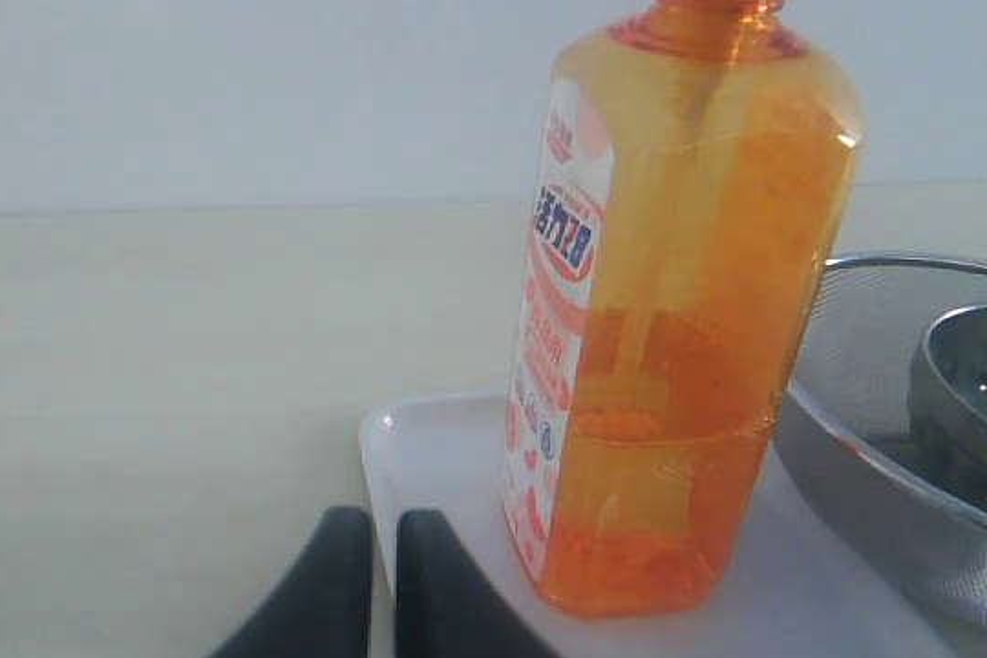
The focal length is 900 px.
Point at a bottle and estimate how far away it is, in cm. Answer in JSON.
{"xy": [704, 130], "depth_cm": 24.9}
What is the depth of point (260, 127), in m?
0.65
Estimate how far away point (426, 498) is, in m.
0.41
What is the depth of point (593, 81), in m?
0.26
